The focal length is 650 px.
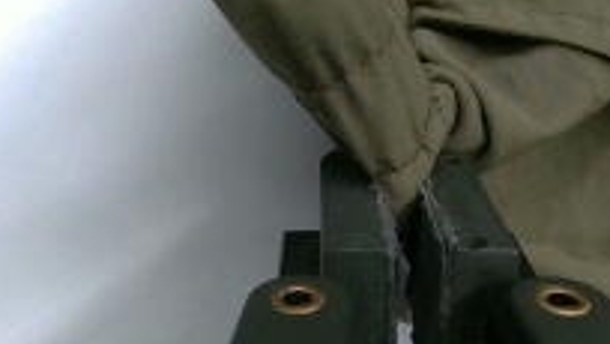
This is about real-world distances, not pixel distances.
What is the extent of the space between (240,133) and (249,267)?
0.144 feet

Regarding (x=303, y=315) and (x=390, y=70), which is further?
(x=390, y=70)

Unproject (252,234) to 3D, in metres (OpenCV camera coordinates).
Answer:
(-0.014, 0.017, 0.178)

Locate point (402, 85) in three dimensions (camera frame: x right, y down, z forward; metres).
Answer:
(0.015, -0.013, 0.100)

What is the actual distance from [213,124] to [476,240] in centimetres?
12.8

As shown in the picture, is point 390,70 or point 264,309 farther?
point 390,70

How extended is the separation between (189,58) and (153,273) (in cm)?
7.5

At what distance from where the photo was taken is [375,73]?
0.096m

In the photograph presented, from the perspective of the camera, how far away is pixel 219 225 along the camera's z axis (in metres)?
0.178

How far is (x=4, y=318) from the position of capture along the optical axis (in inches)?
6.14

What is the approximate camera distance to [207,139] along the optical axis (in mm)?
193

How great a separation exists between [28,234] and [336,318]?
4.87 inches

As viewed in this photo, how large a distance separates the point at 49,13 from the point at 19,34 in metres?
0.012

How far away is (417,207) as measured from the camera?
96 mm

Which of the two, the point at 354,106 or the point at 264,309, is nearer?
the point at 264,309

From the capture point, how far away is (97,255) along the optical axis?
168 millimetres

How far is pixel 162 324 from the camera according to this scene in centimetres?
16.1

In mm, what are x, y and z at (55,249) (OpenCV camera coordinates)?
(-63, 20, 167)

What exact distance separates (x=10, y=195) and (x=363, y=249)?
12.5cm

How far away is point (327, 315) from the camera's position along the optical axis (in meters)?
0.069

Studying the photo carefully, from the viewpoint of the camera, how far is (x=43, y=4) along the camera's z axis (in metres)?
0.211
